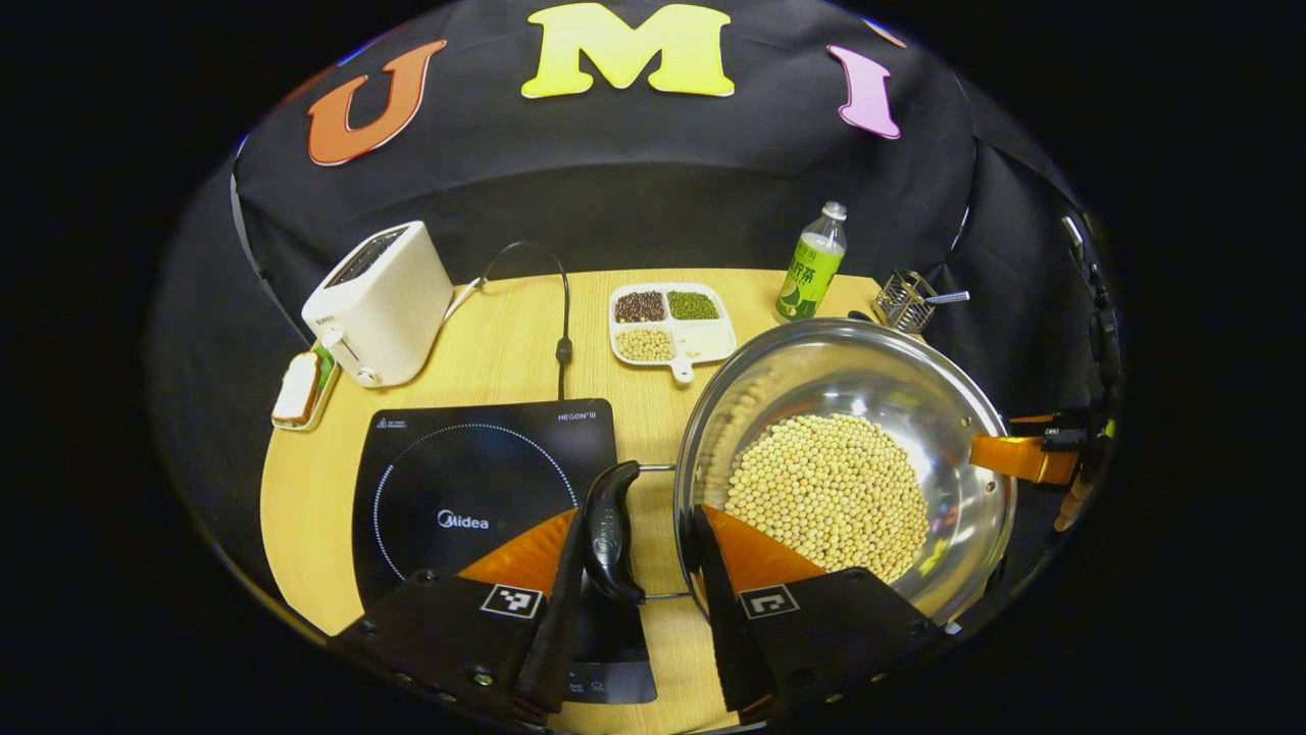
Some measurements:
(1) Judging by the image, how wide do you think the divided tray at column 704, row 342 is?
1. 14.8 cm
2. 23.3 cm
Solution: 1
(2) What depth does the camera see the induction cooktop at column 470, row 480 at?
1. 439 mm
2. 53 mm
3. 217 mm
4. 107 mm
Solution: 3
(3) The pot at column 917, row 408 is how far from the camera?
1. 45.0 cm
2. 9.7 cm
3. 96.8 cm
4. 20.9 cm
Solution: 4
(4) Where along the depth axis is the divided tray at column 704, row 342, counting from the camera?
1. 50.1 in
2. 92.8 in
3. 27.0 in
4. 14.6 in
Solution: 4
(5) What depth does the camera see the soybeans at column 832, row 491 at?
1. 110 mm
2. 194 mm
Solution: 2
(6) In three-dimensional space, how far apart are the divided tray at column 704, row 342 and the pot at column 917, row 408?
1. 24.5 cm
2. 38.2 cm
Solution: 1
